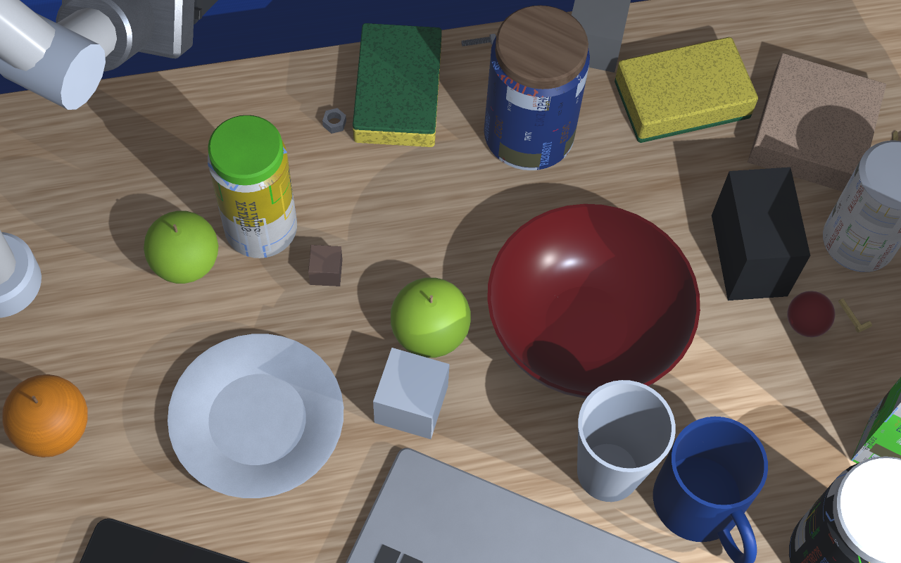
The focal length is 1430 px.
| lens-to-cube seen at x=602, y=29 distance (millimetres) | 1311 |
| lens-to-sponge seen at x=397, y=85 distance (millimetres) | 1303 |
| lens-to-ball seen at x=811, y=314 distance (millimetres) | 1204 |
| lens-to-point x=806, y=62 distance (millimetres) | 1322 |
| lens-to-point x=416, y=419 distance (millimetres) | 1154 |
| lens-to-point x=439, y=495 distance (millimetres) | 1153 |
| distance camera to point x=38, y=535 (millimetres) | 1141 |
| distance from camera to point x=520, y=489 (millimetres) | 1169 |
